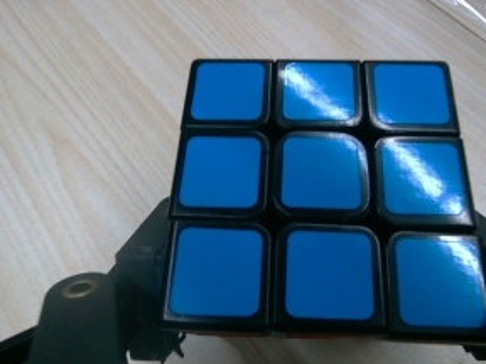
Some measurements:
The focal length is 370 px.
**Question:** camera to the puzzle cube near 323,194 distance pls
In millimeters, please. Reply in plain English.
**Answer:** The puzzle cube near 323,194 sits 67 millimeters from the camera.

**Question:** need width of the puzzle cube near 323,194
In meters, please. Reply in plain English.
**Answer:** The true width of the puzzle cube near 323,194 is 0.055 meters.

